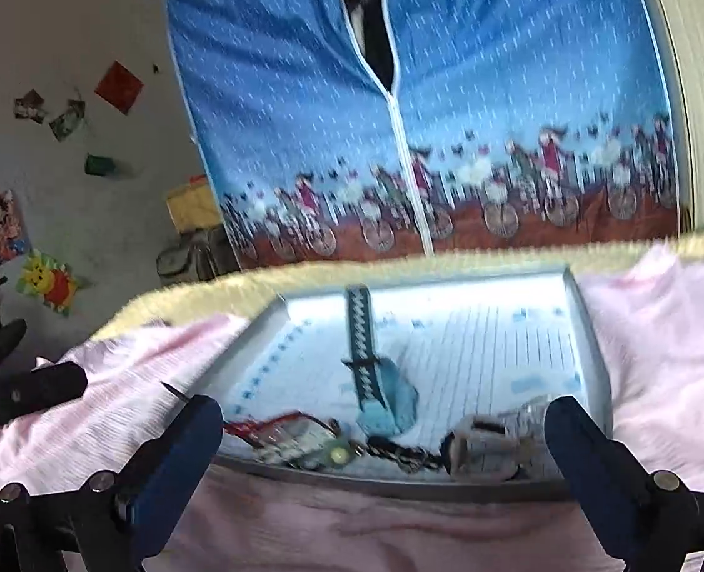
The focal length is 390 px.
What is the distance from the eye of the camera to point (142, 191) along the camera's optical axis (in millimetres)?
2262

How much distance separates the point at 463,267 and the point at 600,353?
289mm

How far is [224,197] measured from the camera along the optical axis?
134.5 centimetres

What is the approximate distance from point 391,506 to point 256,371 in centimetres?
23.3

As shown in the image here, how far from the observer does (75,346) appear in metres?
1.776

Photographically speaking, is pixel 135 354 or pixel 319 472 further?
pixel 135 354

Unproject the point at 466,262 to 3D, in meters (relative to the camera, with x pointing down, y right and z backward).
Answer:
(-0.033, 0.158, -0.518)

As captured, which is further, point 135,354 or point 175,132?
point 175,132

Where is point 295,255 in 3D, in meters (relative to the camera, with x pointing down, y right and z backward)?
(-0.102, -0.195, -1.310)

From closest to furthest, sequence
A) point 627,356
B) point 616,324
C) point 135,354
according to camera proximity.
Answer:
point 627,356, point 616,324, point 135,354

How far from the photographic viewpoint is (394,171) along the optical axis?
1.041 m

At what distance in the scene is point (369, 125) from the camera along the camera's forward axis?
3.339 ft

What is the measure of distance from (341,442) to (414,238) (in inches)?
35.80

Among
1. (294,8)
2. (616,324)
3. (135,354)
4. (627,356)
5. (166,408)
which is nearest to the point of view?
(627,356)

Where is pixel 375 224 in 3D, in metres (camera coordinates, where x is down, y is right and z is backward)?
(-0.185, 0.069, -1.140)

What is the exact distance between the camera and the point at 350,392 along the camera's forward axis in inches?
12.89

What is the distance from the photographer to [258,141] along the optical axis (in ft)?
3.894

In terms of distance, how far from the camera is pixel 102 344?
19.71 inches

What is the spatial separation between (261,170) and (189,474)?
4.101 ft

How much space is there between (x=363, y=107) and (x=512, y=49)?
442 millimetres

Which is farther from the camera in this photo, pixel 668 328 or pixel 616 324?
pixel 616 324

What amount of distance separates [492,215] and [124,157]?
231.8 cm

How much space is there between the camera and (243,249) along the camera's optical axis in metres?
1.410
